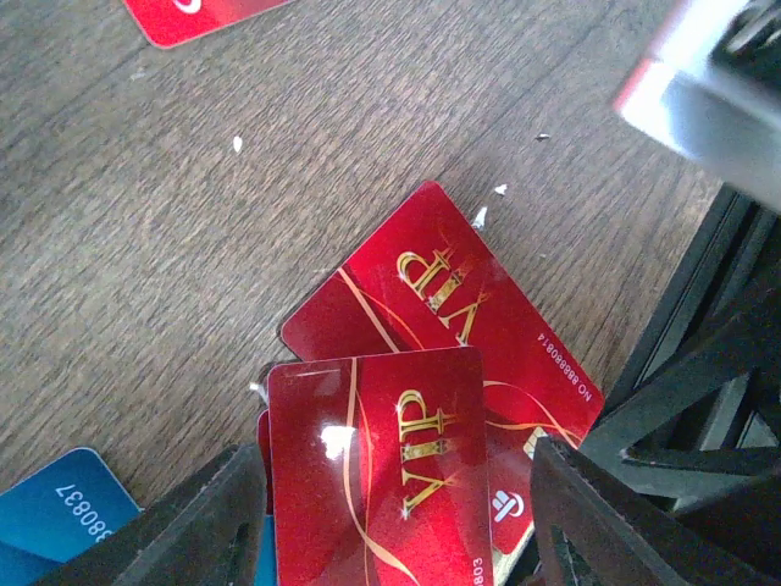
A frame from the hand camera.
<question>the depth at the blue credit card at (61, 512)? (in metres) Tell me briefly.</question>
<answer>The range from the camera to the blue credit card at (61, 512) is 0.083 m.</answer>
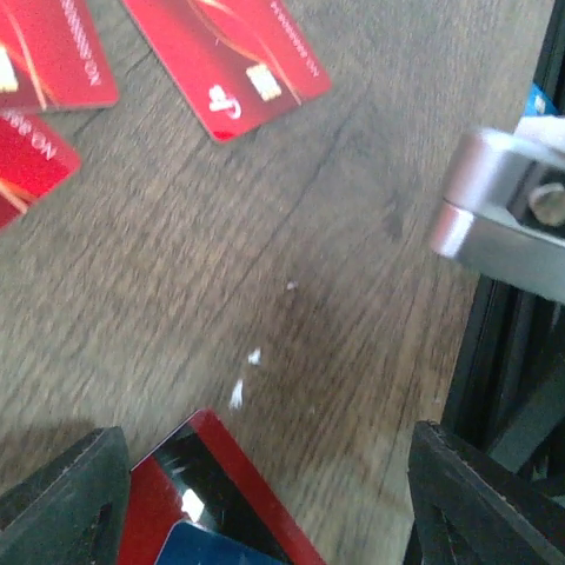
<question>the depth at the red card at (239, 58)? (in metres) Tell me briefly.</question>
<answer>The range from the camera to the red card at (239, 58) is 0.138 m.</answer>
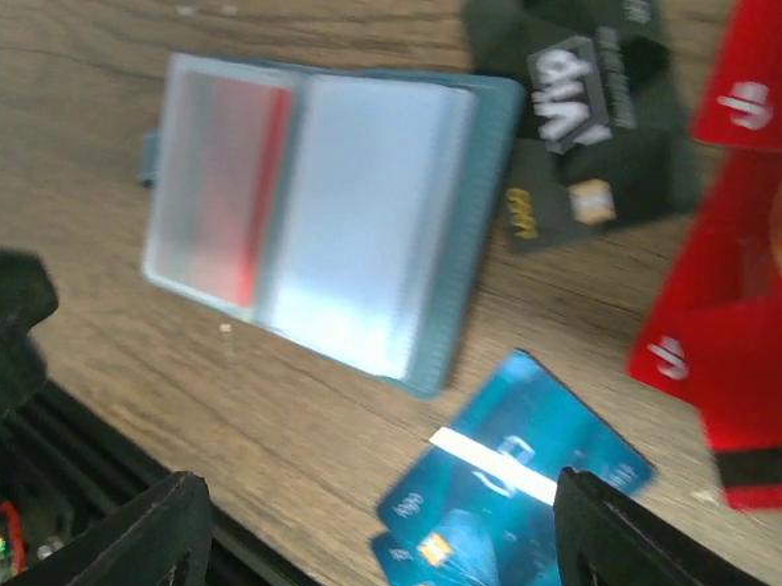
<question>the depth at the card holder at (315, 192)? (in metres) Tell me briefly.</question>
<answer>The range from the camera to the card holder at (315, 192) is 0.186 m.</answer>
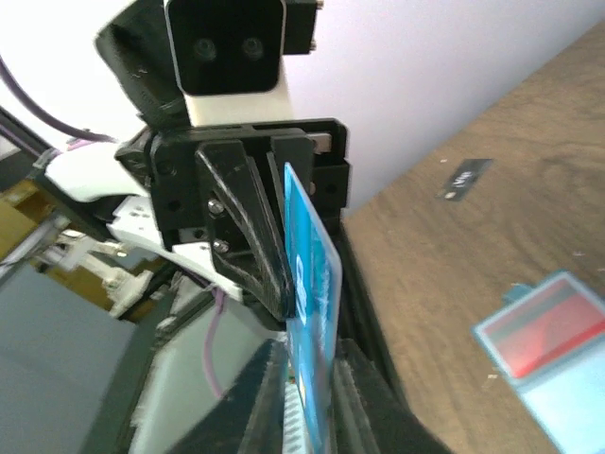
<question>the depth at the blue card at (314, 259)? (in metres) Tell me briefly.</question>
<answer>The range from the camera to the blue card at (314, 259) is 0.088 m.</answer>
